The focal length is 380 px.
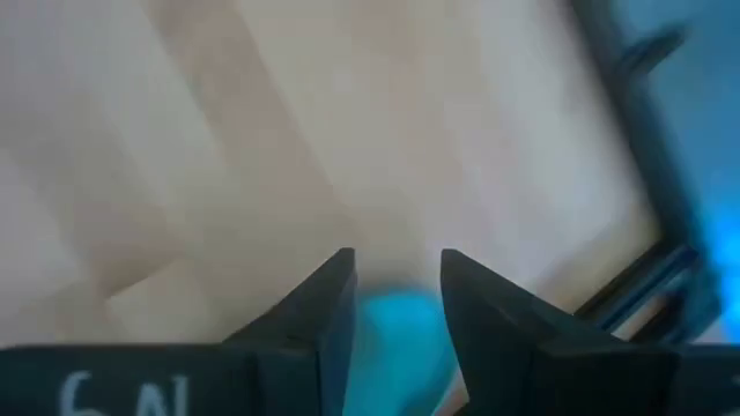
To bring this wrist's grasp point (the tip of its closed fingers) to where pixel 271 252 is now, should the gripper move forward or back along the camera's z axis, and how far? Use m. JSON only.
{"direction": "forward", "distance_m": 0.120}

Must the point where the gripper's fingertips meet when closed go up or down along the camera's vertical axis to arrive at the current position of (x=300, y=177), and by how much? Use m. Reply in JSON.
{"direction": "up", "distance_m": 0.037}

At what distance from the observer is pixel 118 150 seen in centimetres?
20.6

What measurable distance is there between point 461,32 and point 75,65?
242mm

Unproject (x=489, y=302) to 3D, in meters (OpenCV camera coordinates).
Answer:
(0.024, 0.020, 0.078)

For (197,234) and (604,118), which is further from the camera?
(604,118)

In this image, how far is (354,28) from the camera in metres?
0.249

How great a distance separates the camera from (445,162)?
0.879ft

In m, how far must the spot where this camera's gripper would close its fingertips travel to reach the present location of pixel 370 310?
0.142

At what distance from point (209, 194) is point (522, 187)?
0.221 meters

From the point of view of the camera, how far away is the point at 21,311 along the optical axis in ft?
0.626

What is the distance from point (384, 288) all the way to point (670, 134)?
27.4 cm

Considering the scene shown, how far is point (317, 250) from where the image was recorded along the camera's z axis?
0.238 metres

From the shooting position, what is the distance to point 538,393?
2.45 inches

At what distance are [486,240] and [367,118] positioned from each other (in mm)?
124

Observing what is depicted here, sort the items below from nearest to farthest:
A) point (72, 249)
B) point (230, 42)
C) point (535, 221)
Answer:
point (72, 249) < point (230, 42) < point (535, 221)

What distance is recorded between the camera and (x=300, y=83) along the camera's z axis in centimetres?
23.7

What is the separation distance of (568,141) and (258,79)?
0.790 feet

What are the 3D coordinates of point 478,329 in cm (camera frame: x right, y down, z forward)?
(2.4, 2.8, 8.5)

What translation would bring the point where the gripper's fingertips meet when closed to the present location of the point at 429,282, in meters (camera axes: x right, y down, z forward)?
(0.030, 0.035, 0.153)

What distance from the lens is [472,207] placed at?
0.274 metres

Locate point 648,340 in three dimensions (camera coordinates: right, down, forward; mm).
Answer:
(229, 111, 309)

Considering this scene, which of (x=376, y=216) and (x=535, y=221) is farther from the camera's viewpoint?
(x=535, y=221)

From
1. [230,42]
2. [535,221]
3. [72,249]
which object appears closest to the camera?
[72,249]

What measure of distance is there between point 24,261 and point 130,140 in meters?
0.080

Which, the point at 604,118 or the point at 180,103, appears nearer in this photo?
the point at 180,103

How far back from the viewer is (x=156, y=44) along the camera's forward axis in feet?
0.697
